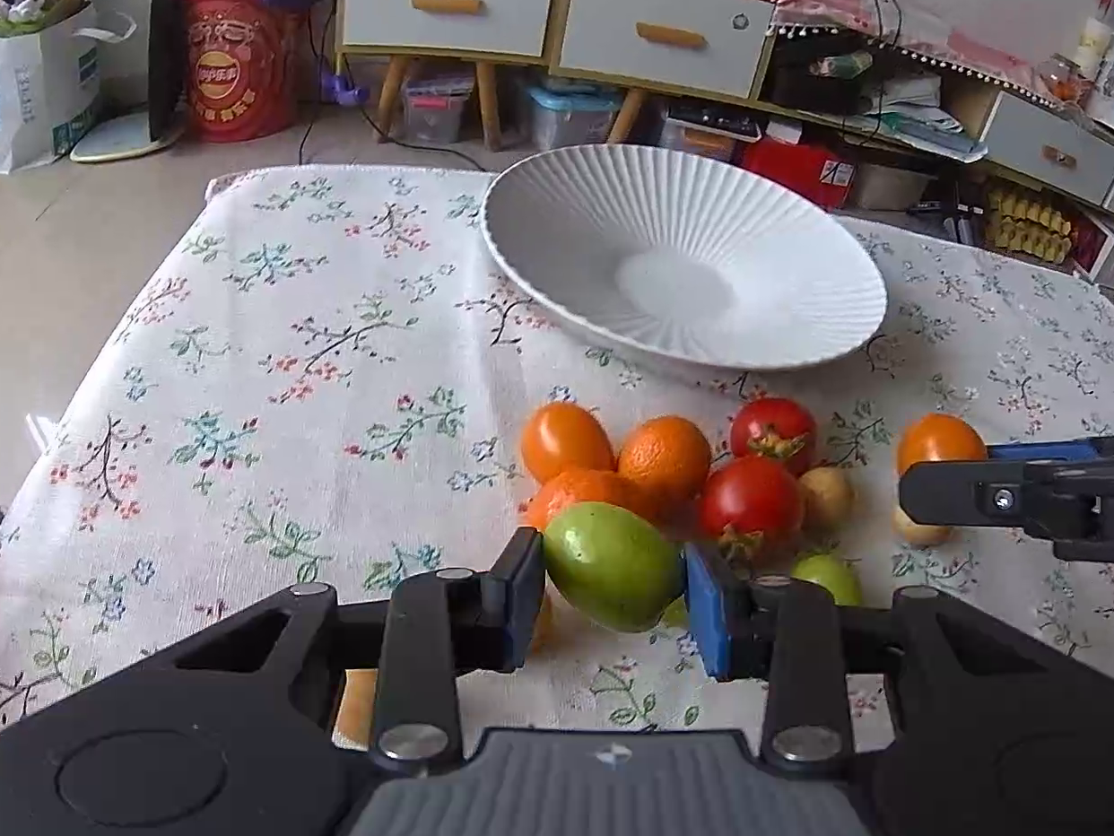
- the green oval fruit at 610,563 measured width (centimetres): 3.2
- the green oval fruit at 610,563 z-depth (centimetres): 13.9
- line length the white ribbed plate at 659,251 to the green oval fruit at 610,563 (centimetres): 26.1
